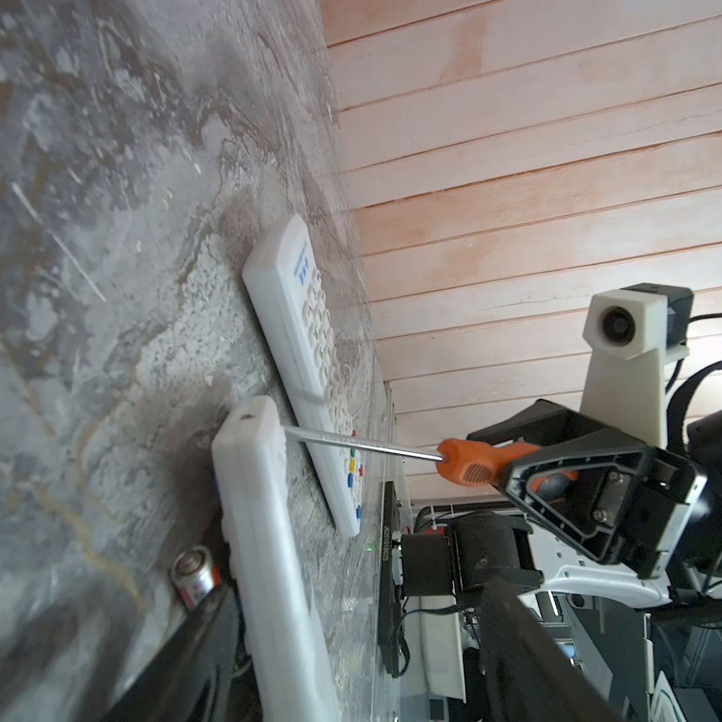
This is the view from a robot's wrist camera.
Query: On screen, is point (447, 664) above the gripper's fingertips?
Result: no
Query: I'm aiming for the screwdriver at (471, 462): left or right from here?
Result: right
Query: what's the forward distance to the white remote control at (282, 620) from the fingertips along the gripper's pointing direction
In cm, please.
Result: about 0.9 cm
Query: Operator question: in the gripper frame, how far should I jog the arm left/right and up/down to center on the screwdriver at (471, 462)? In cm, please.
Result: 5.7 cm right, then 3.6 cm down
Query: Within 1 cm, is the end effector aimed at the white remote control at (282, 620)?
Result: no
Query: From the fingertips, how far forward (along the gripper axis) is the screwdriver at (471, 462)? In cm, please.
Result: about 9.4 cm
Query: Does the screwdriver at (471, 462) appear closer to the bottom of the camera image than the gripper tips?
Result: no
